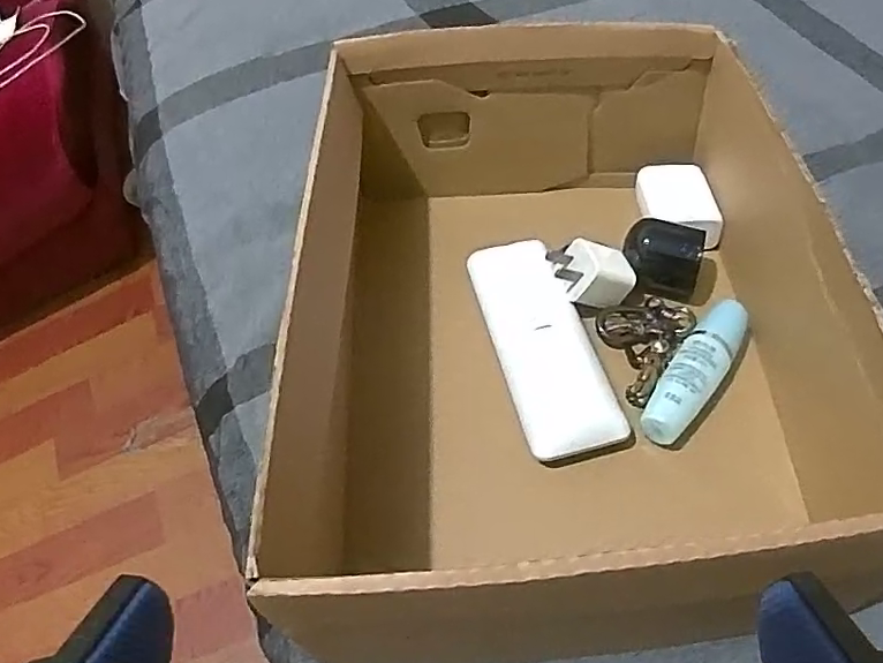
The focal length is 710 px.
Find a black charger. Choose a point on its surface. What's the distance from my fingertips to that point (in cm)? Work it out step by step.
Where the fingertips would meet: pixel (457, 562), depth ≈ 13.1 cm
Black charger: pixel (666, 256), depth ≈ 35.2 cm
Ahead = object depth - fingertip depth = 35.2 - 13.1 = 22.1 cm
Right of the fingertips ≈ 10.8 cm
Down from the fingertips ≈ -9.7 cm
Total distance = √(ahead² + right² + down²) = √(22.1² + 10.8² + (-9.7)²) = 26.4 cm
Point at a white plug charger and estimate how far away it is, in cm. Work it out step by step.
Position in the image: (594, 272)
Edge pixels: (571, 243), (618, 306)
Size in the image = √((618 - 571)² + (306 - 243)²) = 79 px
Actual size ≈ 4.1 cm
Depth = focal length · actual size / size in the image = 710 · 4.1 / 79 = 36.8 cm
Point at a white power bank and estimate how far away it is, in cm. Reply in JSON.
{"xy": [549, 351], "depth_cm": 33.7}
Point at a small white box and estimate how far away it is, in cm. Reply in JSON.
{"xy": [677, 200], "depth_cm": 38.6}
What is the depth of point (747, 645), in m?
0.263
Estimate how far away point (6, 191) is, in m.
0.961
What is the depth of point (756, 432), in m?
0.325
